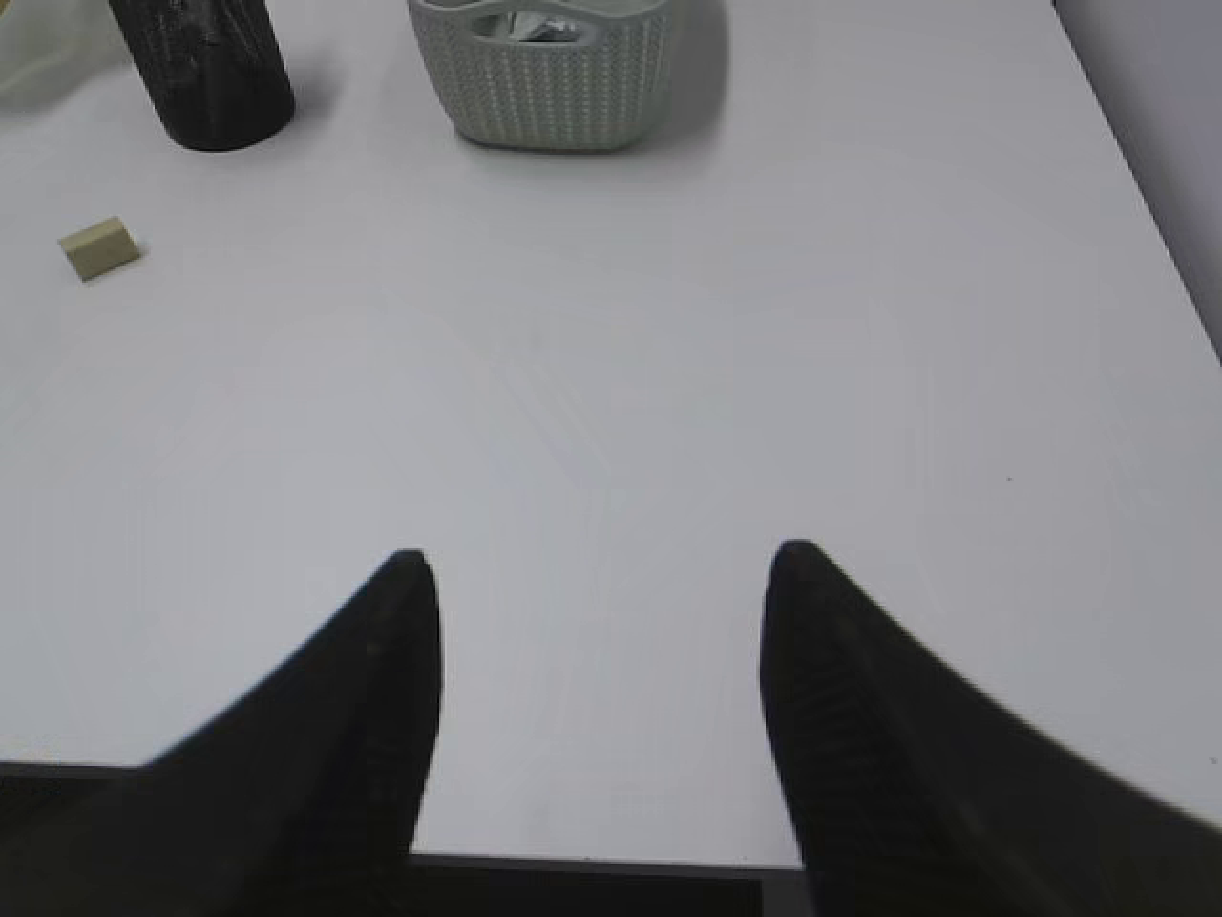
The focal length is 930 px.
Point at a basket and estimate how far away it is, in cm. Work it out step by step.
Location: (592, 90)
Edges: (430, 75), (669, 75)
Span in the image = 669 - 430 = 239 px
True span ≈ 12.9 cm
Distance from the camera = focal length × true span / span in the image = 930 × 12.9 / 239 = 50.2 cm
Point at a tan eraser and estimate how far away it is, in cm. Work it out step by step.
Location: (104, 247)
Edges: (91, 228), (109, 270)
Span in the image = √((109 - 91)² + (270 - 228)²) = 46 px
True span ≈ 2.2 cm
Distance from the camera = focal length × true span / span in the image = 930 × 2.2 / 46 = 44.5 cm
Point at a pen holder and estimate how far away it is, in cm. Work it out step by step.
Location: (205, 56)
Edges: (145, 84), (275, 44)
Span in the image = √((275 - 145)² + (84 - 44)²) = 136 px
True span ≈ 7.3 cm
Distance from the camera = focal length × true span / span in the image = 930 × 7.3 / 136 = 49.9 cm
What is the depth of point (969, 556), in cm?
36.6
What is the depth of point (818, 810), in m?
0.100
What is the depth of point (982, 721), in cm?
8.0
